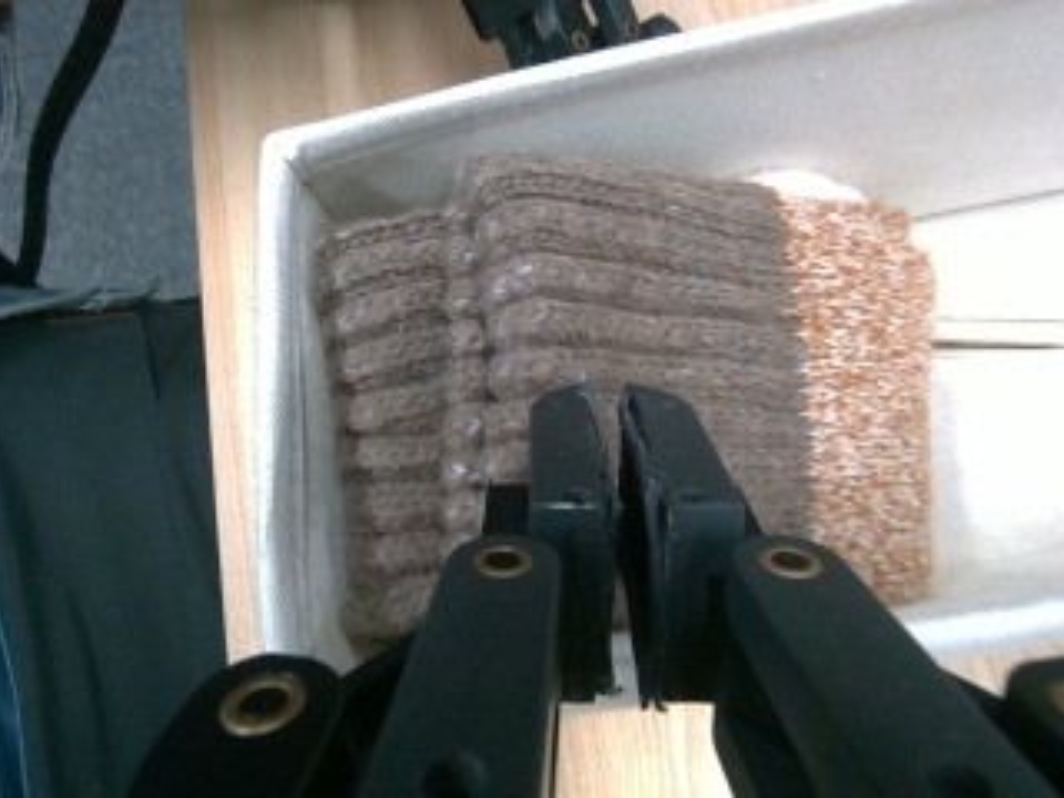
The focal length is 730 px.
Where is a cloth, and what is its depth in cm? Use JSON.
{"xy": [733, 294], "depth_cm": 15.0}
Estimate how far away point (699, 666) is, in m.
0.078
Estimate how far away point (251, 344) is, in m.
0.220
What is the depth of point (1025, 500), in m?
0.190
